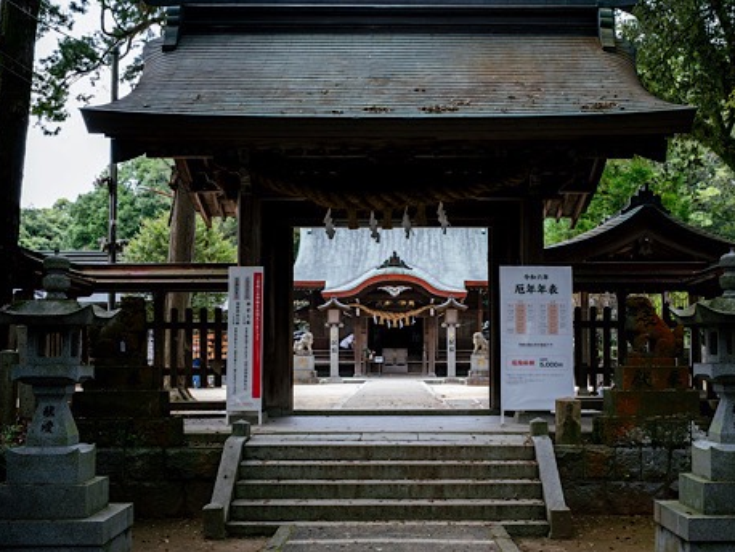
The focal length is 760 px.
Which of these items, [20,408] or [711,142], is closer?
[20,408]

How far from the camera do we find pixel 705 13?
14319 millimetres

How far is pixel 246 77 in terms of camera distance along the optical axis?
1069 cm

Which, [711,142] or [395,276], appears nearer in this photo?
[711,142]

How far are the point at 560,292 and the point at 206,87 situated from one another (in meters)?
5.43

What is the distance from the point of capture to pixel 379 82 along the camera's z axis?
1053 centimetres

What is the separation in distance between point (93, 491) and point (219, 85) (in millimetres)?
6323

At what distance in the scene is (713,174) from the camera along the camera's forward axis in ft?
94.7

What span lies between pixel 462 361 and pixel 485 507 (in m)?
18.4

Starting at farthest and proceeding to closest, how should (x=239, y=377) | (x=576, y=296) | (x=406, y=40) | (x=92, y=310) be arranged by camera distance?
(x=576, y=296), (x=406, y=40), (x=239, y=377), (x=92, y=310)

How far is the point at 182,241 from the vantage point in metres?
17.3

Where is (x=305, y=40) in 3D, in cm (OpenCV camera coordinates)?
(-95, -361, 1193)

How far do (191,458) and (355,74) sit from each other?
5673mm

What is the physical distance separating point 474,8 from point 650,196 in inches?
180

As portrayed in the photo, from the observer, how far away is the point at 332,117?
9.04 metres

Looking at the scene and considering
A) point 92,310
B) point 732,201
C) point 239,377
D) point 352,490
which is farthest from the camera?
point 732,201

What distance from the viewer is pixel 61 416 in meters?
5.69

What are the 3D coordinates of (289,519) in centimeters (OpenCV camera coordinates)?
(-79, 248, 771)

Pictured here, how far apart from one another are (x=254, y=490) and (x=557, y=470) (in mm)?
3269

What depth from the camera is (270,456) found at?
338 inches

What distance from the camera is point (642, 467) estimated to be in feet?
27.5

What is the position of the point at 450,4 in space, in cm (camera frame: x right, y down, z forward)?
(128, -421, 1197)

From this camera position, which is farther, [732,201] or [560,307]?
[732,201]
